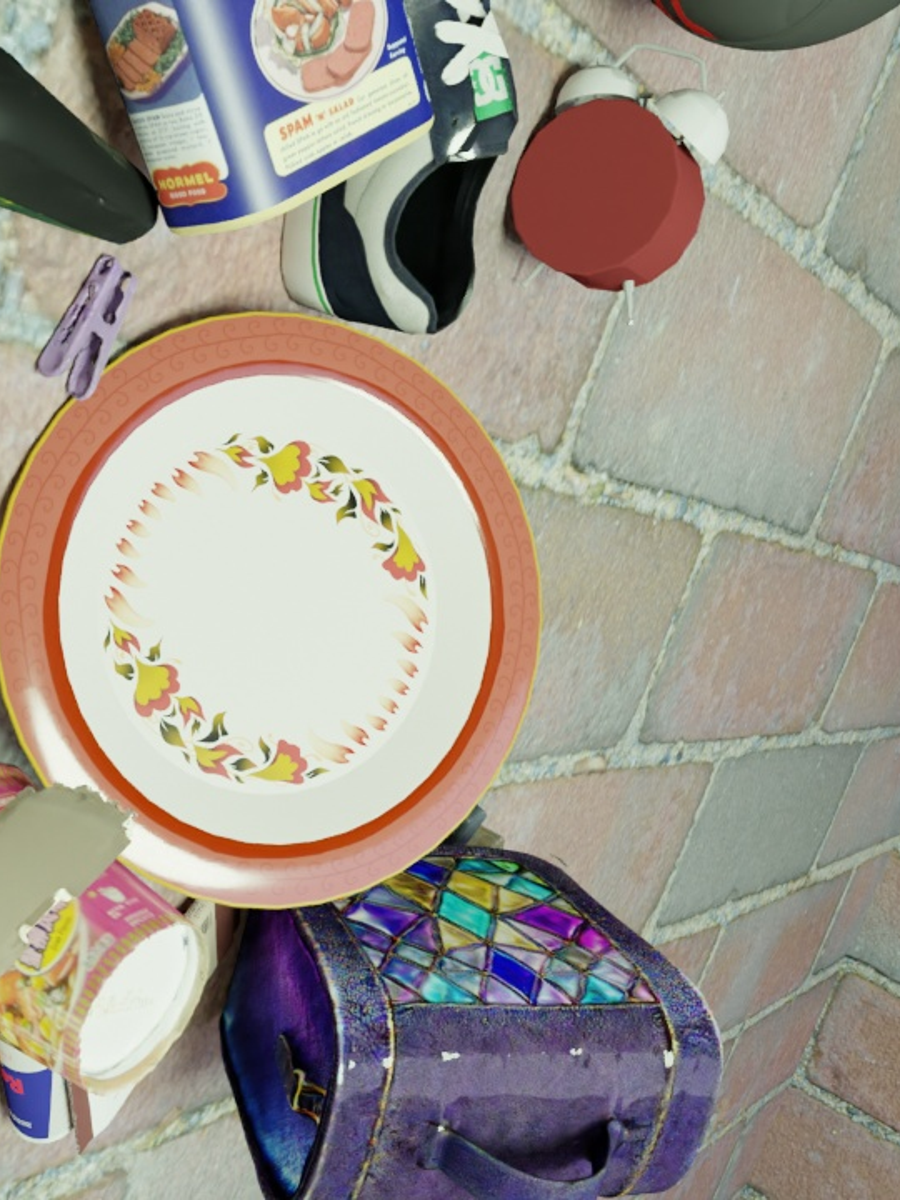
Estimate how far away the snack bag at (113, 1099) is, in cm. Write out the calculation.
Opposite edges: (229, 910), (76, 1149)
True size ≈ 13.7 cm
Size in the image = √((229 - 76)² + (1149 - 910)²) = 284 px
Focal length ≈ 1530 px
Distance from the camera = focal length · true size / size in the image = 1530 · 13.7 / 284 = 73.8 cm
